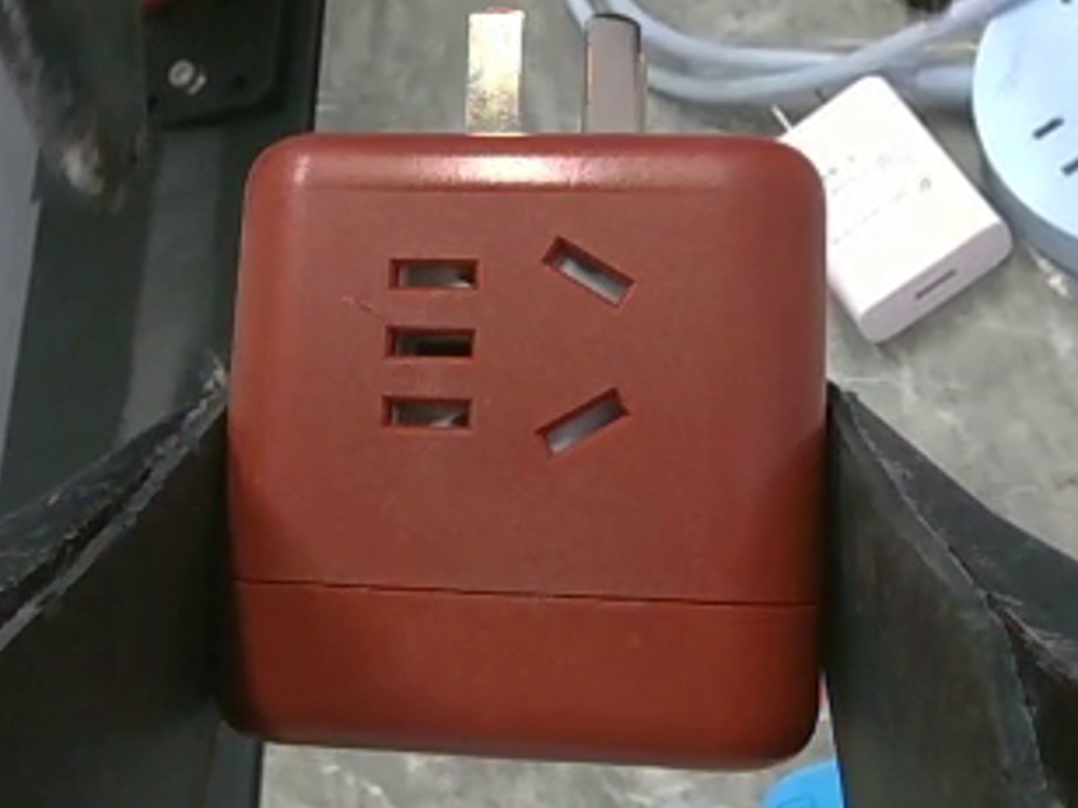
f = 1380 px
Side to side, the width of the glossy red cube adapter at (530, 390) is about 0.054 m.
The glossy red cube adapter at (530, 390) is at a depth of 0.124 m.
